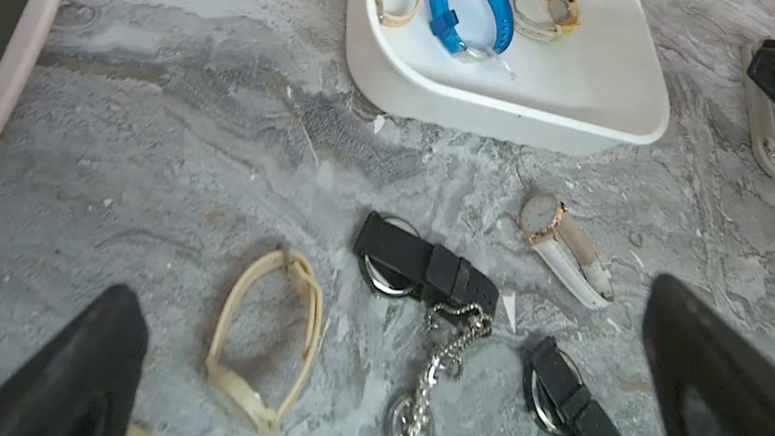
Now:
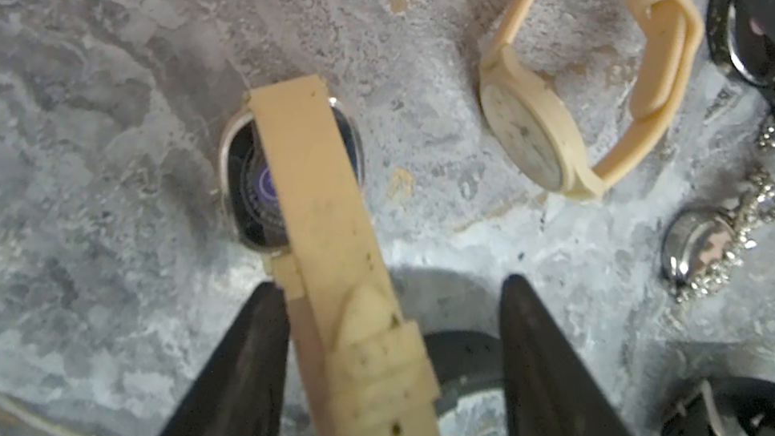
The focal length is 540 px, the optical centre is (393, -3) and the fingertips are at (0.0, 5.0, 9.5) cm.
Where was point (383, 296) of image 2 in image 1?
out of view
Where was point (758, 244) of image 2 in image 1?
[457, 399]
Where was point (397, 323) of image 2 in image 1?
out of view
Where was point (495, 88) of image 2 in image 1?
[213, 387]
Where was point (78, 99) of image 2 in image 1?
out of view
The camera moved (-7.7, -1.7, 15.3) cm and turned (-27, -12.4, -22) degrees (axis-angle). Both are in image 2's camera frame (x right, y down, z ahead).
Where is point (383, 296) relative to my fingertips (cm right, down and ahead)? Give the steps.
Same point in image 1: out of view, so can't triangulate
Depth: about 9.0 cm
Right of the camera: about -0.2 cm
Down from the camera: about 4.7 cm
From the fingertips = (right, down, depth) - fingertips = (-0.2, 4.7, 9.0) - (0.0, 5.0, 9.5) = (-0.2, -0.3, -0.5) cm
Would closing now pinch that exact spot? yes
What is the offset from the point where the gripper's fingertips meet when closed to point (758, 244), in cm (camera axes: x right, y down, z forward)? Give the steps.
Same point in image 1: (457, 399)
Lens distortion: small
Corrected for the turn = (457, 399) rotated by (27, 12.4, 22) degrees = (467, 113)
Disparity in x = 467 - 758 = -291 px
Pixels from centre = 467 - 393 = 74 px
Depth = (focal length * move right - pixels from centre * move ahead) / disparity = (540 * (-7.7) - 74 * 15.3) / (-291) = (-4158 - 1132.2) / (-291) = -5290.2 / (-291) = 18.2 cm
Right of the camera: about 12.4 cm
Down from the camera: about 7.8 cm
From the fingertips = (right, down, depth) - fingertips = (12.4, 7.8, 18.2) - (0.0, 5.0, 9.5) = (12.4, 2.8, 8.7) cm
Would closing now pinch that exact spot? no
